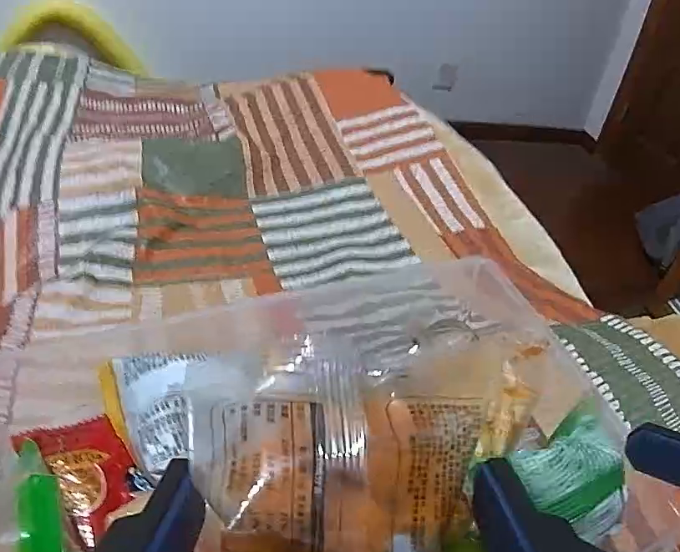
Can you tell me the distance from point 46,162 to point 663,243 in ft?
5.50

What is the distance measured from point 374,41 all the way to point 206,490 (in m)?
1.66

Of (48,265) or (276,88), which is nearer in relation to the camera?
(48,265)

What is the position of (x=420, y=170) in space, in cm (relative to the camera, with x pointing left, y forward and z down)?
(-8.6, 54.0, -11.4)

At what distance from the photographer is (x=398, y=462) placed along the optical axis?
107mm

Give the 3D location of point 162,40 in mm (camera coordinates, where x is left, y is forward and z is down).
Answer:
(495, 1288, -679)

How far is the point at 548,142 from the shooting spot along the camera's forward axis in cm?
209.9

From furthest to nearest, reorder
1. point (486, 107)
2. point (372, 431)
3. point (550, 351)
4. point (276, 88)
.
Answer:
point (486, 107), point (276, 88), point (550, 351), point (372, 431)

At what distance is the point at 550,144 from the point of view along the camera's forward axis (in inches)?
82.17

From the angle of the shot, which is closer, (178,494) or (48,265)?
(178,494)

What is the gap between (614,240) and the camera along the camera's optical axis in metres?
1.60

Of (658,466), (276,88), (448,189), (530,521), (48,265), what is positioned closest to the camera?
(530,521)

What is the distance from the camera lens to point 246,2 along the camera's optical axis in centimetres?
130.5

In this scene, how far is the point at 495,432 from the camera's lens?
0.520ft

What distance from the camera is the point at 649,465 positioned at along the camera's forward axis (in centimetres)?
14.5

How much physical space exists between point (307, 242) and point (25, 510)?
386 millimetres

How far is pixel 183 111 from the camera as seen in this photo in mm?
628

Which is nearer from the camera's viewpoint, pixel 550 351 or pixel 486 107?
pixel 550 351

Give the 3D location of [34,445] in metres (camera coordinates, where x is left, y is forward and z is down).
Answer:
(0.109, 0.152, 0.057)

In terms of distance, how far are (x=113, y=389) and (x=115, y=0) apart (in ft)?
4.44

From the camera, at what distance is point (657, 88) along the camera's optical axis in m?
1.71

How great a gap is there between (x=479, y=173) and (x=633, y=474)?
389 mm

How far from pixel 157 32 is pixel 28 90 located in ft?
2.77
